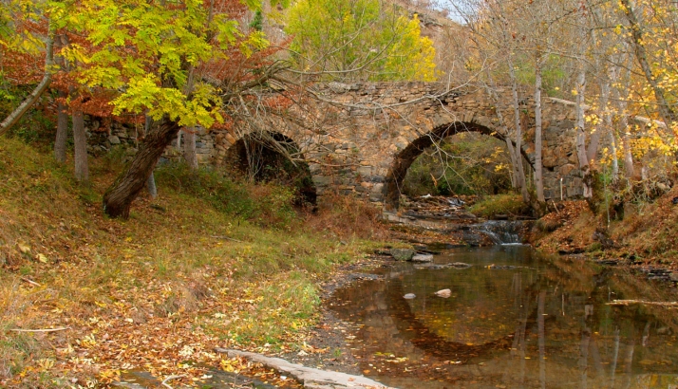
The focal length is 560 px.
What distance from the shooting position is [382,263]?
11.9 m

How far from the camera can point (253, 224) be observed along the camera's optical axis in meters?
12.9

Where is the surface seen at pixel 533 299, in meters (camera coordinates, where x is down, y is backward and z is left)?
(1.52, -8.08, -2.81)

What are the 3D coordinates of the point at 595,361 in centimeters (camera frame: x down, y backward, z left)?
(154, -515, -237)

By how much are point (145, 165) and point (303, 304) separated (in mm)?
4004

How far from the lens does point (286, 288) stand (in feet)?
24.9

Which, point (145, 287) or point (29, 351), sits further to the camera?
point (145, 287)

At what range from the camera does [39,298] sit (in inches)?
202

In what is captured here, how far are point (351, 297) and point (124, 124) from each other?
891 centimetres

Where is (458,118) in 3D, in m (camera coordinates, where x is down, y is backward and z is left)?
(-2.23, -16.30, -3.48)

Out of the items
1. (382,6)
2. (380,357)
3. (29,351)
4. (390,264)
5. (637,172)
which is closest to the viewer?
(29,351)

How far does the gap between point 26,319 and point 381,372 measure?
291cm

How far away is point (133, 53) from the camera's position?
8250 millimetres

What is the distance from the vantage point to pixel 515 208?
18.3m

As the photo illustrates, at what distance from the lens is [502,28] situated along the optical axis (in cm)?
1476

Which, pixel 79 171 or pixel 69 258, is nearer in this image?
pixel 69 258

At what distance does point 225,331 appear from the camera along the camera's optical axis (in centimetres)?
555

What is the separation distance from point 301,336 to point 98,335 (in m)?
1.98

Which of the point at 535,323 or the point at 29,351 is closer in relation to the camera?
the point at 29,351

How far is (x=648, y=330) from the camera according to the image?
620 cm

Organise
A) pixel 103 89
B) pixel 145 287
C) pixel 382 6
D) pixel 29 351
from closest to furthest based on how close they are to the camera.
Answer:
pixel 29 351
pixel 145 287
pixel 103 89
pixel 382 6

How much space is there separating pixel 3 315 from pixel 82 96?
233 inches

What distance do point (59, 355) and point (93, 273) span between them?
2426mm
